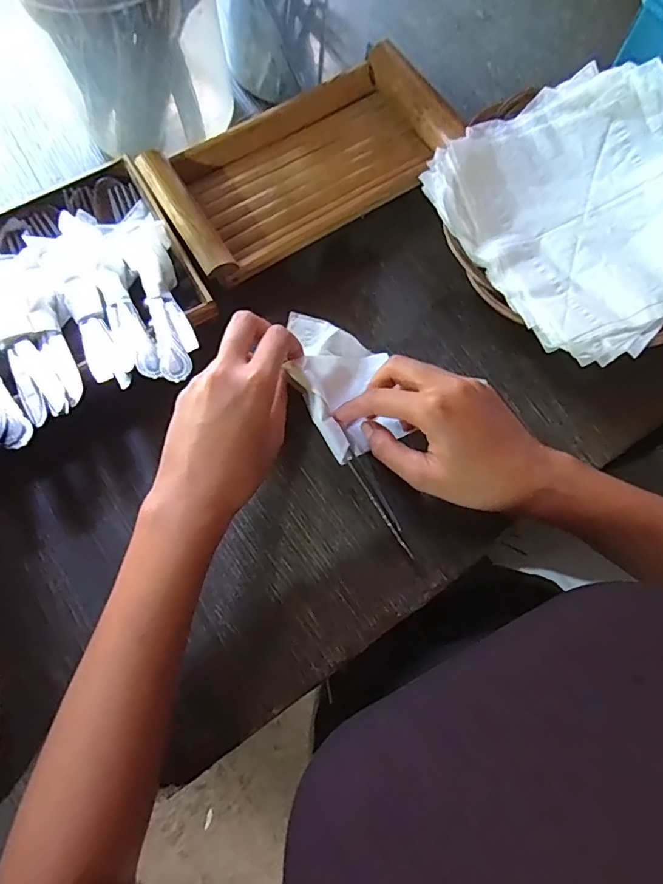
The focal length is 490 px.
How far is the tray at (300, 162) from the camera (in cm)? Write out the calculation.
Opposite edges: (176, 228), (432, 87)
Physical span ~ 24.8 cm
Apparent span = sqrt((432 - 176)**2 + (228 - 87)**2) = 292 px
Distance from the camera = focal length * physical span / apparent span = 490 * 24.8 / 292 = 41.6 cm
